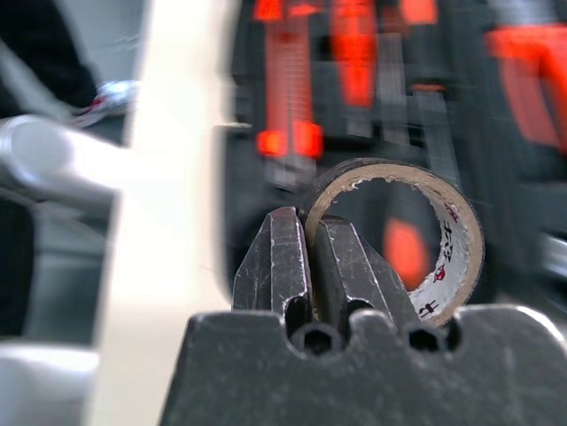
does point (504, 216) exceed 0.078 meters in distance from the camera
yes

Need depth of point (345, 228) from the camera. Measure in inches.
It's roughly 3.2 inches from the lens.

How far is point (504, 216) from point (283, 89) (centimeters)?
About 13.5 centimeters apart.

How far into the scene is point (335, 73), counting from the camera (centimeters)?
About 20.8 centimeters.

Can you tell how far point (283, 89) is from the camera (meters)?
Point (283, 89) sits about 0.204 meters away.

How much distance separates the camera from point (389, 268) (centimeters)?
The depth is 6.8 centimeters.

